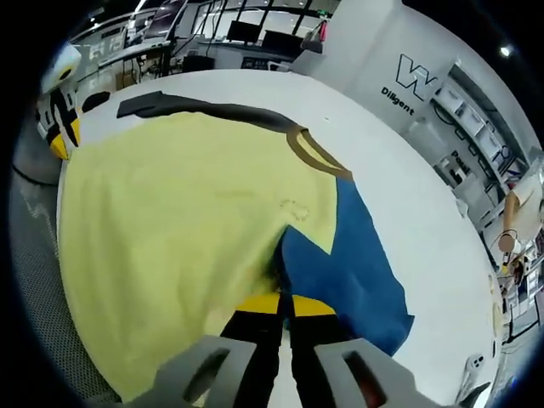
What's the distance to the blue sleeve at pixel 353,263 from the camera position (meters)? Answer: Approximately 0.182 meters.
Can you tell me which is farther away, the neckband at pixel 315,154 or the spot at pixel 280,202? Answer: That would be the neckband at pixel 315,154.
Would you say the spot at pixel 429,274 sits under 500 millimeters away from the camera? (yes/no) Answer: Yes
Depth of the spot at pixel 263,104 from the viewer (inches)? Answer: The spot at pixel 263,104 sits about 14.2 inches away.
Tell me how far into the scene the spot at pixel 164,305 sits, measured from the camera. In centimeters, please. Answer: The camera is 10.3 centimeters from the spot at pixel 164,305.
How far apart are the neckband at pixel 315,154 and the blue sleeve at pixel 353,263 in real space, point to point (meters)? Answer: Approximately 0.181 meters.
